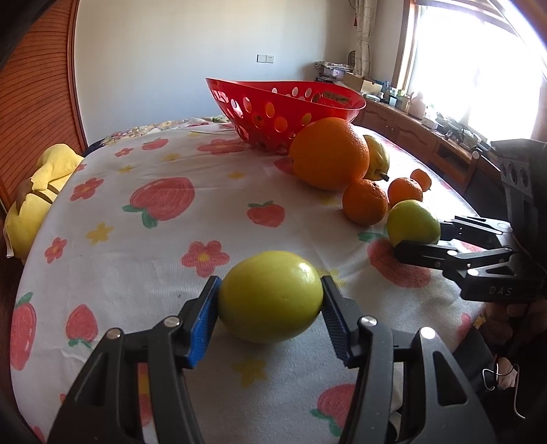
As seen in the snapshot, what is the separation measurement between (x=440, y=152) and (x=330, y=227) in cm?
133.2

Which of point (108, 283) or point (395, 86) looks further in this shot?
point (395, 86)

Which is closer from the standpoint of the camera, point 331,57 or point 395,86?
point 395,86

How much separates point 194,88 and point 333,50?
5.077ft

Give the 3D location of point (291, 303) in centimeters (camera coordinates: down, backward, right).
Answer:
(3.4, -8.8, 0.9)

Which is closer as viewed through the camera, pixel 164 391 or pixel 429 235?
pixel 164 391

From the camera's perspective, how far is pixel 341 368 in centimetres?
10.0

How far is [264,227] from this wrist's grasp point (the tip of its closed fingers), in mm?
61

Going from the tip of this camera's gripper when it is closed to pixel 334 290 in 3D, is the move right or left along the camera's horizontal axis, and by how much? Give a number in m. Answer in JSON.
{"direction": "right", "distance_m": 0.032}

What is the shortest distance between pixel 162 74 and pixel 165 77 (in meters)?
0.042

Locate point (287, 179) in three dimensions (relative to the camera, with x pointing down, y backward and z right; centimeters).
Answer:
(-5.6, -24.2, 1.8)

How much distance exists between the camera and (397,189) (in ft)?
0.686

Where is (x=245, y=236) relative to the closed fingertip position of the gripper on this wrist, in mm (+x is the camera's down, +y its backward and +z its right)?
(-27, -41, -21)

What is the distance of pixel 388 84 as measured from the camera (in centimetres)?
139.6

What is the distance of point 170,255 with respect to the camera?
0.149m

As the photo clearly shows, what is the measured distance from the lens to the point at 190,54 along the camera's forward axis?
51.20 inches

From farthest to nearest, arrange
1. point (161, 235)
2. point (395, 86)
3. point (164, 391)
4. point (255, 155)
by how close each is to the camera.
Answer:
point (395, 86)
point (255, 155)
point (161, 235)
point (164, 391)

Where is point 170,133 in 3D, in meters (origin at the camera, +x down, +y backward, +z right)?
(-0.176, -0.334, -0.189)

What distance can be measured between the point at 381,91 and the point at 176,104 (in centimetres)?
190.1

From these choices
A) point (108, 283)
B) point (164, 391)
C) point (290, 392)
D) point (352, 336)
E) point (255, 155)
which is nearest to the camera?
point (164, 391)

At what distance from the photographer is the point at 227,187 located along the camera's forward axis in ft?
0.718

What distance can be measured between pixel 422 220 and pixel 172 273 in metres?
0.198

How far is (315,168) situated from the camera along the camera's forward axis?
0.639 feet

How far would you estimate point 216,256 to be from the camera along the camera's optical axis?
0.504 ft

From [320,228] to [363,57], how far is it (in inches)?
88.50

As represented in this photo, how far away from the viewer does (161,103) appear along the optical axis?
1541 millimetres

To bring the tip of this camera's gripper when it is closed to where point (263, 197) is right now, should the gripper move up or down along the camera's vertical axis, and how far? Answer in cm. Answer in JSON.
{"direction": "up", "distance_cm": 6.4}
